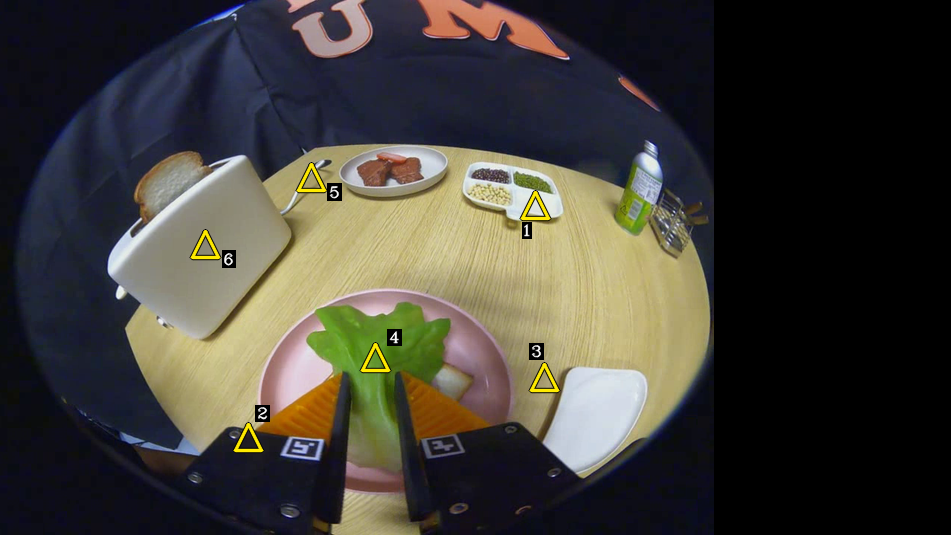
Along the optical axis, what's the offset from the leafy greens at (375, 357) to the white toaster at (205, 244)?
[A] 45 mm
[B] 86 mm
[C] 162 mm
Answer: [B]
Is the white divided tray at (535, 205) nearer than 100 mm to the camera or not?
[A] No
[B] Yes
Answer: [A]
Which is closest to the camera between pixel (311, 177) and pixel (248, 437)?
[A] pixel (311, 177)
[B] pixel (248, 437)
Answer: [B]
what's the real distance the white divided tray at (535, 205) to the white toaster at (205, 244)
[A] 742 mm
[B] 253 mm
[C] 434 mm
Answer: [C]
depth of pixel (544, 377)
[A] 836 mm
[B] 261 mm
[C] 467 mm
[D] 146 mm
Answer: [D]
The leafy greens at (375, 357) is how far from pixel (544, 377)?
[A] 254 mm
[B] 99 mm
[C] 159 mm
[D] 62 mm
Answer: [C]
